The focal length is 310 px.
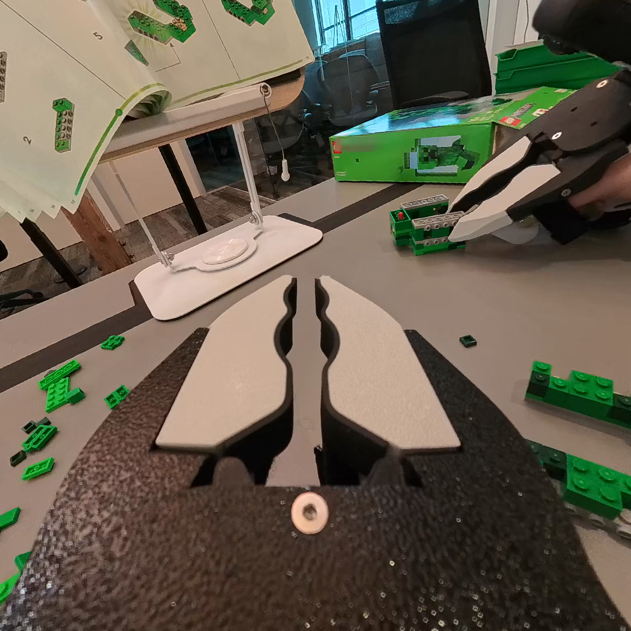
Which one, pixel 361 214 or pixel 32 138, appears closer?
pixel 32 138

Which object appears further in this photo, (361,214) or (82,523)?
(361,214)

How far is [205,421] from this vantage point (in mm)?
68

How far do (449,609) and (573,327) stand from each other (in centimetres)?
22.5

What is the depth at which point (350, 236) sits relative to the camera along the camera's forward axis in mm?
381

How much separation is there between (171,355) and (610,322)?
10.23 inches

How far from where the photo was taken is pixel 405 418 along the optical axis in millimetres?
71

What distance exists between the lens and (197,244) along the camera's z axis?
44.9 cm

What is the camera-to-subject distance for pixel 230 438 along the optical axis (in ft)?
0.215

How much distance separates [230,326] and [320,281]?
42mm

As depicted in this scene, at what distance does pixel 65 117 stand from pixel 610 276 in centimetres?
41.7

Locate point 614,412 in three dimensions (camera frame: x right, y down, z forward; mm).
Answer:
(140, 45, 151)

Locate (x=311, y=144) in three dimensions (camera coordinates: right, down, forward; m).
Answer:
(-0.055, -1.989, 3.436)

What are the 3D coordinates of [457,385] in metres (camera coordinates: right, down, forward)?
(0.035, 0.017, 0.079)

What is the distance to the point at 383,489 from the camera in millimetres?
54

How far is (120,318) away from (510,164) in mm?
416

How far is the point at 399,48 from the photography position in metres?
1.089

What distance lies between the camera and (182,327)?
0.297m

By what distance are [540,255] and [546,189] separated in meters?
0.068

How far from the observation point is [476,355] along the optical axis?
0.674ft

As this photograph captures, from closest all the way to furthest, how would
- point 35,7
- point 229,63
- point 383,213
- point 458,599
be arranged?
1. point 458,599
2. point 35,7
3. point 229,63
4. point 383,213

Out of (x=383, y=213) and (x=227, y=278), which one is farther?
(x=383, y=213)

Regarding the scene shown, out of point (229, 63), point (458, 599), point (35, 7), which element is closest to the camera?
point (458, 599)
